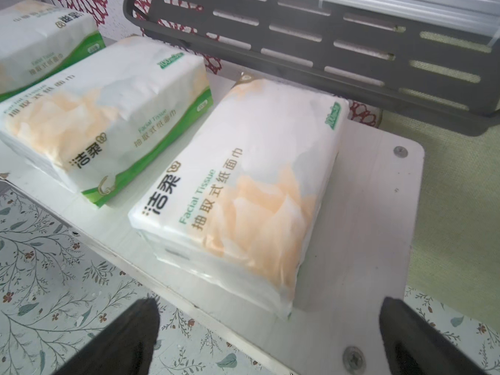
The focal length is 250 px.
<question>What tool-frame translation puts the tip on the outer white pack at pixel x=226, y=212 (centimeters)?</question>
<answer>Left by 2.1 cm, up by 1.9 cm, forward by 3.6 cm</answer>
